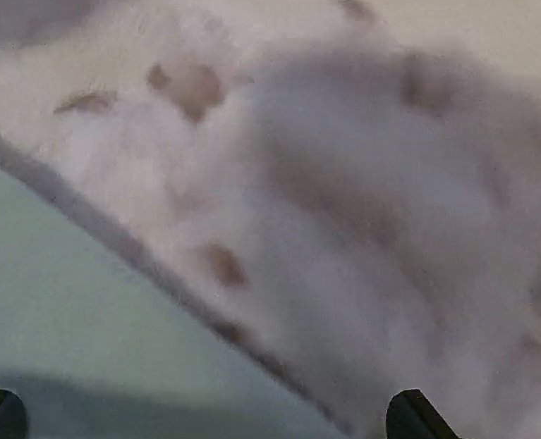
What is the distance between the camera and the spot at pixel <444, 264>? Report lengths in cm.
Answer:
9.6 cm
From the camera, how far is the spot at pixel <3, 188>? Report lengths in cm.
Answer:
8.5 cm
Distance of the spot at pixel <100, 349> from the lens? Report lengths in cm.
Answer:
9.0 cm
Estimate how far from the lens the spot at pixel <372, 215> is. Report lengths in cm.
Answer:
9.2 cm
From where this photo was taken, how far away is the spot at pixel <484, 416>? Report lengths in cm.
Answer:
10.1 cm
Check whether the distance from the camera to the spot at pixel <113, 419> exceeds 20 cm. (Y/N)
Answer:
N
